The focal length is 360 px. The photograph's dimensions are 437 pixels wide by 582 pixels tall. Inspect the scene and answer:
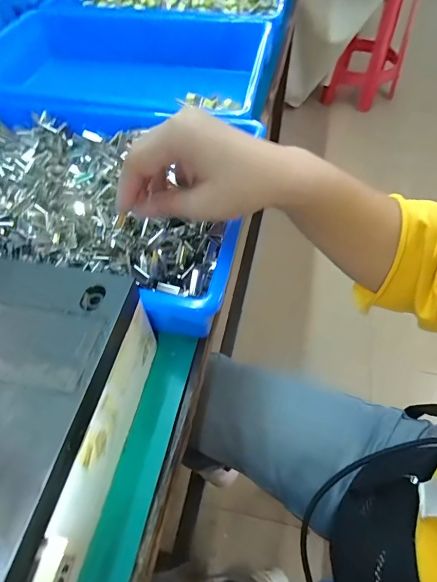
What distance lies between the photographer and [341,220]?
27.5 cm

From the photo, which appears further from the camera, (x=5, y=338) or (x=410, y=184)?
(x=410, y=184)

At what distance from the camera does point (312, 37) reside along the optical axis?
167.7 centimetres

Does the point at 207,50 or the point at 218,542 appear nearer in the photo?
the point at 207,50

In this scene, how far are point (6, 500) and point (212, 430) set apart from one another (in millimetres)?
316

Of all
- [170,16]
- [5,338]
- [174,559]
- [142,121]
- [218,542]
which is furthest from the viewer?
[218,542]

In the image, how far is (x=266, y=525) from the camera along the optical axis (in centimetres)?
81.1

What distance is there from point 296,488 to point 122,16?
0.692m

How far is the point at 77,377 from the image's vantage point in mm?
189

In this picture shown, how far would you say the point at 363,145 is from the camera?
6.469ft

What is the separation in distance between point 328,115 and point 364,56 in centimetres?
45.0

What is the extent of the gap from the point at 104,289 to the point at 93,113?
10.94 inches

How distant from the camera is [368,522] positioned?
0.316 meters

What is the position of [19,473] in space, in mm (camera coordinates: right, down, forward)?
(-95, 88, 159)

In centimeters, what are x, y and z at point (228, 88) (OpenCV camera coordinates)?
(1.5, -30.6, 60.3)

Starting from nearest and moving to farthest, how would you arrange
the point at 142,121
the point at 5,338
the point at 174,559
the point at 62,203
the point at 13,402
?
the point at 13,402 → the point at 5,338 → the point at 62,203 → the point at 142,121 → the point at 174,559

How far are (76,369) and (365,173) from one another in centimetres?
209.2

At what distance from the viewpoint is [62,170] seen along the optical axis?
397mm

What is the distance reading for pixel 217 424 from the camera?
439 mm

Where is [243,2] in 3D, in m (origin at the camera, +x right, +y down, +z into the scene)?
(0.038, -0.426, 0.607)

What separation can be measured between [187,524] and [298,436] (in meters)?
0.507

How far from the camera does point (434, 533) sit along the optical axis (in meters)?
0.230
